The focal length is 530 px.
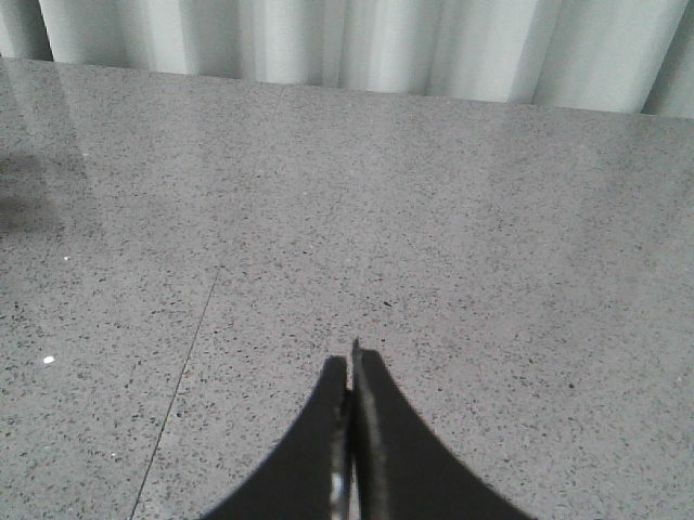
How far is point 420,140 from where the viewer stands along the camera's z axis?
22.19 inches

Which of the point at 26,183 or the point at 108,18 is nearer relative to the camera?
the point at 26,183

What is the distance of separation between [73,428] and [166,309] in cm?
9.2

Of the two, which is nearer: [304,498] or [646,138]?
[304,498]

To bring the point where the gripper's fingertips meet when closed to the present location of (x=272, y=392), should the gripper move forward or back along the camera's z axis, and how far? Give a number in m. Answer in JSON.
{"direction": "forward", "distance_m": 0.195}

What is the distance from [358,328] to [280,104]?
34.0 cm

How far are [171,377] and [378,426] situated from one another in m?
0.260

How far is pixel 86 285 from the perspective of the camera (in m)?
0.367

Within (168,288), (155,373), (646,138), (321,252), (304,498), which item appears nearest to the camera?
(304,498)

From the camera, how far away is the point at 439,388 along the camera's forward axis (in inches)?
12.73

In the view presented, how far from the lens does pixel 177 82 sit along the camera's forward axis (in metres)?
0.628

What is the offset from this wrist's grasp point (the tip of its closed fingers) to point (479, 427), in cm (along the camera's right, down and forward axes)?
(7.4, 7.0, 18.9)

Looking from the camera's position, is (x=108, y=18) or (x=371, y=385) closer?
(x=371, y=385)

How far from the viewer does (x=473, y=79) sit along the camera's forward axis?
65.0cm

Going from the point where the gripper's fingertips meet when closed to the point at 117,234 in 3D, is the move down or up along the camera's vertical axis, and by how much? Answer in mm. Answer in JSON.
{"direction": "up", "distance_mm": 42}

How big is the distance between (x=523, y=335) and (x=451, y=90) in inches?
15.72

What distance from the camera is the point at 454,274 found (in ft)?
1.325

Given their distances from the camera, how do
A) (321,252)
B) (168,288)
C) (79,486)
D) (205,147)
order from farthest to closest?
(205,147) → (321,252) → (168,288) → (79,486)

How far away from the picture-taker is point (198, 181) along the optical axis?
1.556 feet

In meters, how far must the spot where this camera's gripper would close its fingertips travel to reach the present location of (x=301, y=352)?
0.224

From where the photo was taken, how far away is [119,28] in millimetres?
645

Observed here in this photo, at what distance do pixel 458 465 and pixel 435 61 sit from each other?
63.9cm

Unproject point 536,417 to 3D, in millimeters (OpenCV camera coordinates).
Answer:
(112, 99, 313)

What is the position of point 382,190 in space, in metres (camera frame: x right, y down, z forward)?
(0.035, -0.052, 0.485)

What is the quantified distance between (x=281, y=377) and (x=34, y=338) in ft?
0.506

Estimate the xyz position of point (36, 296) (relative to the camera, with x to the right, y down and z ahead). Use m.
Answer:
(-0.203, 0.032, 0.356)

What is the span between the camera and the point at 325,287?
38.2 centimetres
